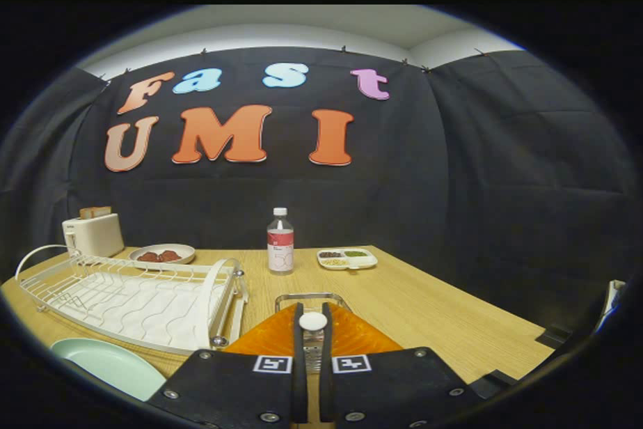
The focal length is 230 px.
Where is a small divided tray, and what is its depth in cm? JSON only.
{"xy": [357, 258], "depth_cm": 60.8}
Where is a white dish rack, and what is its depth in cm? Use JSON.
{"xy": [152, 303], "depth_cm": 31.6}
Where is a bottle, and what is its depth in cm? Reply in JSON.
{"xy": [280, 230], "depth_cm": 50.4}
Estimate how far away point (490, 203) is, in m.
0.62
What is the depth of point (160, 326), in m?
0.26
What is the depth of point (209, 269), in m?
0.41
